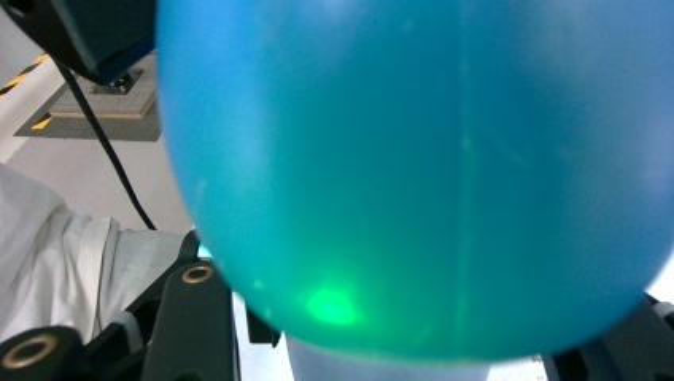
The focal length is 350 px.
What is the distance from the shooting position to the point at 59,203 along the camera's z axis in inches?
15.49

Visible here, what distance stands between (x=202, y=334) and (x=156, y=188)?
4.640 feet

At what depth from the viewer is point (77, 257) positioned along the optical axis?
347 millimetres

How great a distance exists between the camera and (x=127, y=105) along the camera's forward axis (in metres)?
1.674

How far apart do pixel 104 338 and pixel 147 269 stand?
33.6 cm

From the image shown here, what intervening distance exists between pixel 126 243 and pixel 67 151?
1.522m

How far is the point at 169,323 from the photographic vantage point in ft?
0.212

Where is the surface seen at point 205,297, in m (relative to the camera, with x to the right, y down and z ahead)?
(-0.027, 0.022, 0.071)

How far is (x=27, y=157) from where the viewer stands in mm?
1531

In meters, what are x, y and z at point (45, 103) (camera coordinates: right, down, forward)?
(-1.511, -0.447, 1.778)

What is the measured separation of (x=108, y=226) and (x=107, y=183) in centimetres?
120.5

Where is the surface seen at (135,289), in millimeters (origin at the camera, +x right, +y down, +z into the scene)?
(-204, 102, 349)

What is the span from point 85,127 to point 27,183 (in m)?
1.588

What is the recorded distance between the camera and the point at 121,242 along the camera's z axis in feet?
1.265

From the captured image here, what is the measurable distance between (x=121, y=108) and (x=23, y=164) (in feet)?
1.527

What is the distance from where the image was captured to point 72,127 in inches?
64.56

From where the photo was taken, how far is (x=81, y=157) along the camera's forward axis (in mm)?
1502

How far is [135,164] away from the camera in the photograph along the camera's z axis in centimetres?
140.4
